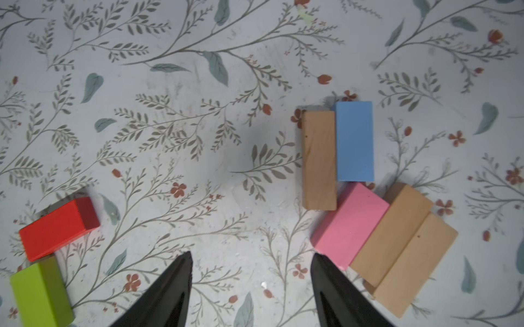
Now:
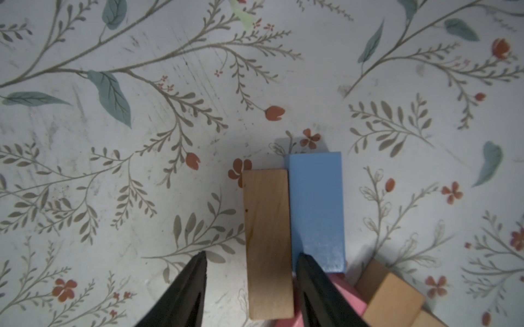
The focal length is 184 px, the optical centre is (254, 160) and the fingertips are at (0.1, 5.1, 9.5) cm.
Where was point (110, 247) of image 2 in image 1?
[209, 164]
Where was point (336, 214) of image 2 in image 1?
[368, 142]
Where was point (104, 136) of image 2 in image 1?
[210, 92]
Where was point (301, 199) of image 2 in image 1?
[344, 131]
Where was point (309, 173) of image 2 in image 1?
[349, 114]
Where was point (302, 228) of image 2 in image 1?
[344, 150]
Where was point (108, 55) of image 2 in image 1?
[216, 41]
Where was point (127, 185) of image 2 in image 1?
[223, 124]
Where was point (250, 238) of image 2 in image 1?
[308, 155]
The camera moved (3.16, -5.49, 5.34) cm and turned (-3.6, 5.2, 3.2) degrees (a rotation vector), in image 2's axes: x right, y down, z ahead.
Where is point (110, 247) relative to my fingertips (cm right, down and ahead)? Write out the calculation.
In image 1: (209, 164)
Lens distortion: small
Without the rotation = (209, 164) rotated by (3.6, -5.2, -3.2) degrees = (191, 155)
Disparity in y = 155 − 247 = -92 px
Pixels from centre = 155 − 160 = -5 px
Depth = (focal length × move down − pixels from centre × move ahead) / disparity = (184 × (-5.49) − (-5) × 5.34) / (-92) = (-1010.16 − (-26.7)) / (-92) = -983.46 / (-92) = 10.7 cm
Right of the camera ≈ -8.4 cm
Down from the camera ≈ 4.8 cm
From the fingertips = (right, down, depth) − fingertips = (-8.4, 4.8, 10.7) − (0.1, 5.1, 9.5) = (-8.5, -0.3, 1.2) cm
Between the fingers? no
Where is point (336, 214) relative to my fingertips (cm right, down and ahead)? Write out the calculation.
In image 1: (368, 142)
Lens distortion: small
Without the rotation = (368, 142) rotated by (3.6, -5.2, -3.2) degrees = (346, 126)
Disparity in y = 126 − 214 = -88 px
Pixels from centre = 126 − 160 = -34 px
Depth = (focal length × move down − pixels from centre × move ahead) / disparity = (184 × (-5.49) − (-34) × 5.34) / (-88) = (-1010.16 − (-181.56)) / (-88) = -828.6 / (-88) = 9.4 cm
Right of the camera ≈ 4.2 cm
Down from the camera ≈ 2.6 cm
From the fingertips = (right, down, depth) − fingertips = (4.2, 2.6, 9.4) − (0.1, 5.1, 9.5) = (4.1, -2.5, -0.1) cm
Between the fingers? no
